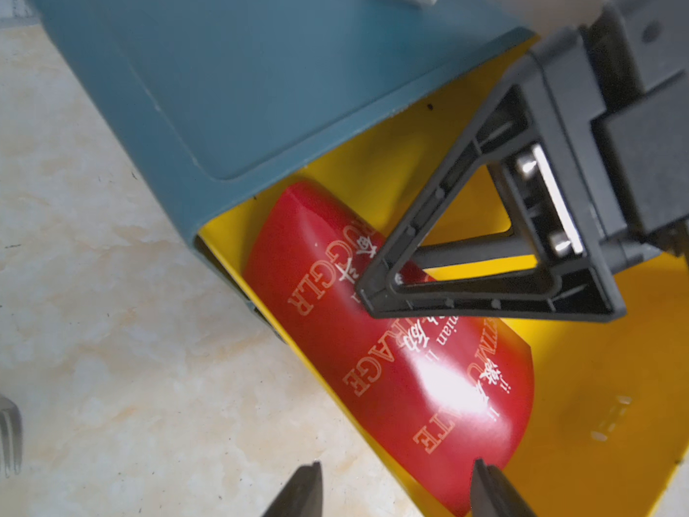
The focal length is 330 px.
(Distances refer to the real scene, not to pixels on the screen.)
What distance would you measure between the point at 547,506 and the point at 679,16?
0.158 meters

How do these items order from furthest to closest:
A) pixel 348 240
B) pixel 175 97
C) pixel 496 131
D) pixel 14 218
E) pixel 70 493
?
pixel 14 218, pixel 70 493, pixel 348 240, pixel 175 97, pixel 496 131

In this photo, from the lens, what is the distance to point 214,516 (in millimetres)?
252

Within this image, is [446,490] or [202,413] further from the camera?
[202,413]

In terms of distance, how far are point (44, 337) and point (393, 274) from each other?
0.314 metres

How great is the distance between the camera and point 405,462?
0.414 feet

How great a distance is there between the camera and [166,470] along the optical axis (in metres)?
0.262

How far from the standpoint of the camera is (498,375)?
13.5cm

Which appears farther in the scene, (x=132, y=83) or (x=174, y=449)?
(x=174, y=449)

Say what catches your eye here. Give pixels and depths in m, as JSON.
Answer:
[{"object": "open yellow drawer", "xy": [668, 384], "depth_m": 0.124}, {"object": "red postcards", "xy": [364, 375], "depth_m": 0.131}, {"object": "blue case", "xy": [288, 81], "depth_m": 0.115}]

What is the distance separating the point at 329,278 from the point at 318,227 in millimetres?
20

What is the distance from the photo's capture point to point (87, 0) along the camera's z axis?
11.9 centimetres

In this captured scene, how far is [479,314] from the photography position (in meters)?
0.103

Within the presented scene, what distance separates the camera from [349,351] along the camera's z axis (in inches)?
5.24

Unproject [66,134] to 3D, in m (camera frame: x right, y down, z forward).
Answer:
(-0.254, -0.105, 0.355)

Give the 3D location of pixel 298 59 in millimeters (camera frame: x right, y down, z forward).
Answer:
(-14, -61, 118)

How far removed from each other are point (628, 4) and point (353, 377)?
0.130m

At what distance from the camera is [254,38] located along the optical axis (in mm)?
120
